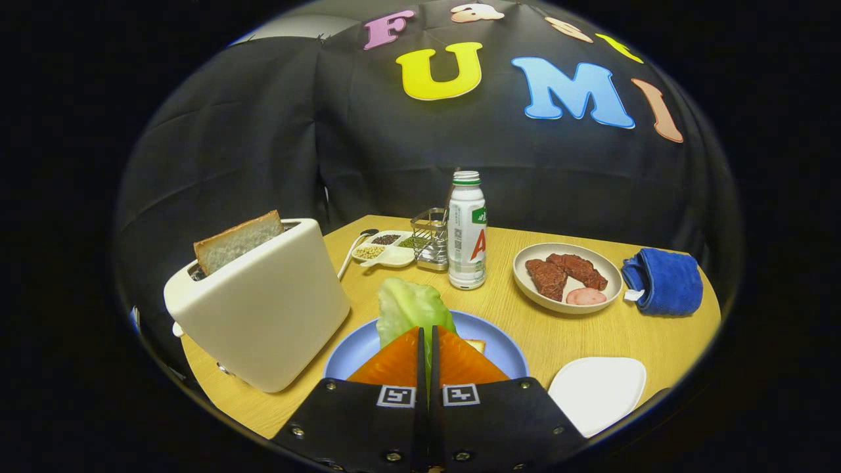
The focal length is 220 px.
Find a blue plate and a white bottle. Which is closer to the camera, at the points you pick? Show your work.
Blue plate: at (503, 349), depth ~ 20.5 cm
White bottle: at (468, 231), depth ~ 30.2 cm
Depths: 20.5 < 30.2
Closer: blue plate
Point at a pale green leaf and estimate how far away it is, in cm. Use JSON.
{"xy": [412, 306], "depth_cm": 15.6}
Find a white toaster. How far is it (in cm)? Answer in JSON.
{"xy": [263, 308], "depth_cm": 15.1}
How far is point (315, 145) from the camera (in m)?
0.80
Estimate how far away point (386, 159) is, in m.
0.70
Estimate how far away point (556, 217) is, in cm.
56.3
